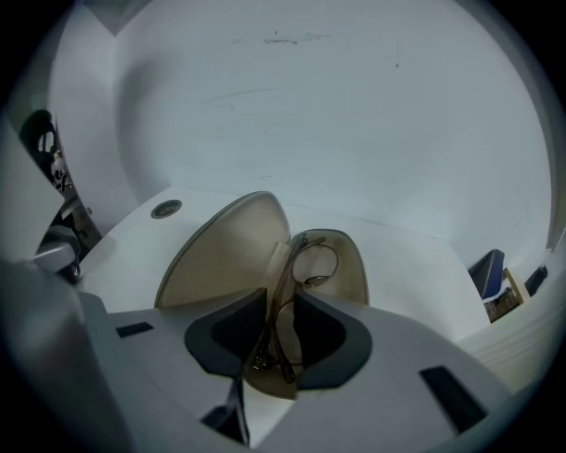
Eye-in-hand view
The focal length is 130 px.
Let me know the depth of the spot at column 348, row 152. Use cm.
19.2 centimeters
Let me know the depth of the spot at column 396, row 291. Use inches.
5.3 inches
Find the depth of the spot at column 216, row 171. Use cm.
25.8 centimeters
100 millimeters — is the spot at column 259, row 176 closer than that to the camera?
Nope
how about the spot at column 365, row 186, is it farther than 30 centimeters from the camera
Nope
